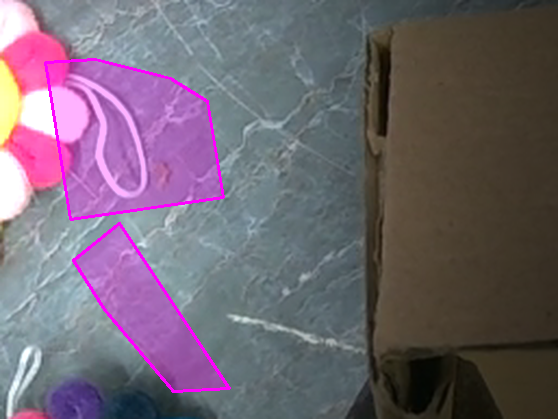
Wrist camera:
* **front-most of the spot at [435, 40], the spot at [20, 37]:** The spot at [435, 40].
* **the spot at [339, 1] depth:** 247 mm.
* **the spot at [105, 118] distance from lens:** 270 mm.
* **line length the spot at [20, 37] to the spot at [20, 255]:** 65 mm.
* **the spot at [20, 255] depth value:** 279 mm.
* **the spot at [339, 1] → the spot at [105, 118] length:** 79 mm.
